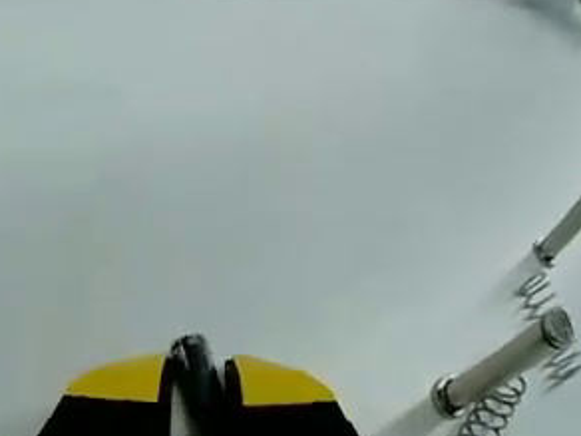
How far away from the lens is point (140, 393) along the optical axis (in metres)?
0.087

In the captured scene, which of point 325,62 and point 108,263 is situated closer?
point 108,263

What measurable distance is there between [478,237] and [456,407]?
0.091m

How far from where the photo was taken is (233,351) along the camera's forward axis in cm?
13.5

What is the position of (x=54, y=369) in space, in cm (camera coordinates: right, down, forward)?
(-7.2, 5.1, 11.3)

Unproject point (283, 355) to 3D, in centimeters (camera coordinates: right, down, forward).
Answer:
(-0.1, 4.7, 13.8)

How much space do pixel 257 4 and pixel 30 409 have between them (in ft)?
1.054

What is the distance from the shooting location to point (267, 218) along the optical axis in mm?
174

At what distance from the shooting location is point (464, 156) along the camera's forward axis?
0.782ft

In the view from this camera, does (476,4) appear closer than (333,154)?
No

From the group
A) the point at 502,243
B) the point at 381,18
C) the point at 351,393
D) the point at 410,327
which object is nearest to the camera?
the point at 351,393

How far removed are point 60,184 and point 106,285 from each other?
0.177ft

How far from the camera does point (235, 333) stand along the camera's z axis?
0.139 m

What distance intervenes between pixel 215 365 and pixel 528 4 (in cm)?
83.3

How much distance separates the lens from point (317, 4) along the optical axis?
34.0 centimetres

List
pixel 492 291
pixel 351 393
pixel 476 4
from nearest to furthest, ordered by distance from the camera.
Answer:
pixel 351 393, pixel 492 291, pixel 476 4

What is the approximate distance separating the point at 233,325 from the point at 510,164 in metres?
0.207

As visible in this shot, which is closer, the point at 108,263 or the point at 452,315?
the point at 108,263

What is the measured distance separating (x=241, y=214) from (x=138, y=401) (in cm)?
9.9

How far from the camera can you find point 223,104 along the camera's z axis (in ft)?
0.706

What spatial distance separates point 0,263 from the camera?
0.128m

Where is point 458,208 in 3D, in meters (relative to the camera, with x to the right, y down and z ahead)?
(0.088, -0.003, 0.207)

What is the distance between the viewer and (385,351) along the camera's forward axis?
0.148m
